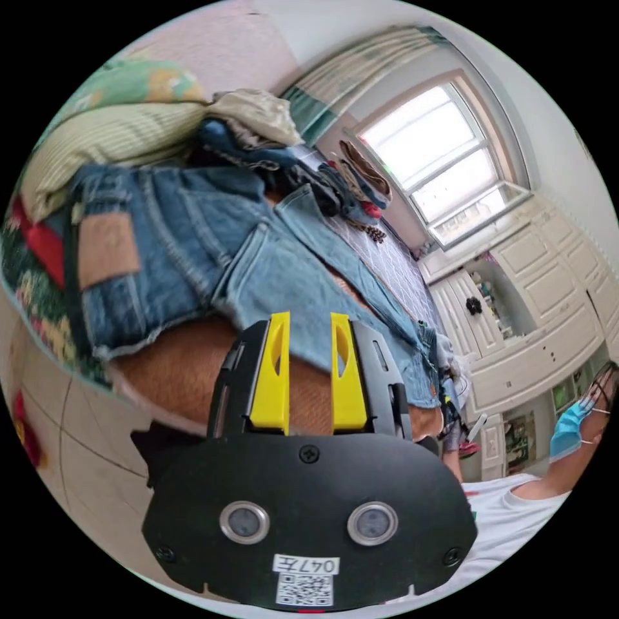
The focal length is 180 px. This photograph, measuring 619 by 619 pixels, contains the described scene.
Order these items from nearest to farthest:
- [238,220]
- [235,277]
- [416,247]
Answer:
[235,277] < [238,220] < [416,247]

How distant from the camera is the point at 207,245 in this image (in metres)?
0.262

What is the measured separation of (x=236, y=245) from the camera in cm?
30.7

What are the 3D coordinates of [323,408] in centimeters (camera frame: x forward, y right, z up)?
(33.7, 2.3, -19.2)

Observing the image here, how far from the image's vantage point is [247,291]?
28.4 centimetres

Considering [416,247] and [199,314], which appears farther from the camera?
[416,247]

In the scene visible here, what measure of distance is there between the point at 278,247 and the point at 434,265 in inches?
117.37

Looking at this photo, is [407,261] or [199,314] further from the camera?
[407,261]

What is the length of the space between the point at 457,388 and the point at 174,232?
6.941 ft

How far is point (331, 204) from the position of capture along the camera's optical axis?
0.726m

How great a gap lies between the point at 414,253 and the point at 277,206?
3.194 meters

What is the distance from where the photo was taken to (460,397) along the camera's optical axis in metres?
1.249

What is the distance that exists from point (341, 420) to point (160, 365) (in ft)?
0.779

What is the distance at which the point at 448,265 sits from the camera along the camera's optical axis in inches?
87.86

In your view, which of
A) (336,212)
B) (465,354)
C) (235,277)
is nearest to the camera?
(235,277)

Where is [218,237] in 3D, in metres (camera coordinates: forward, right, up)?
(0.290, -0.171, 0.139)

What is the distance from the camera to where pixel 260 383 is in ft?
0.246

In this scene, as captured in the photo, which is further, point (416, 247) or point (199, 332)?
point (416, 247)

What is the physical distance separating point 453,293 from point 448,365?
1.603 m

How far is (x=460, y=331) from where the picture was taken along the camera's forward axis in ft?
5.948

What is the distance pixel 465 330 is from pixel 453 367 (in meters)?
0.805

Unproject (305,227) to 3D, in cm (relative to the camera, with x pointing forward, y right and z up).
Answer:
(54.3, -1.9, 27.6)

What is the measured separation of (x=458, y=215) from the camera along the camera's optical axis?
230.8cm
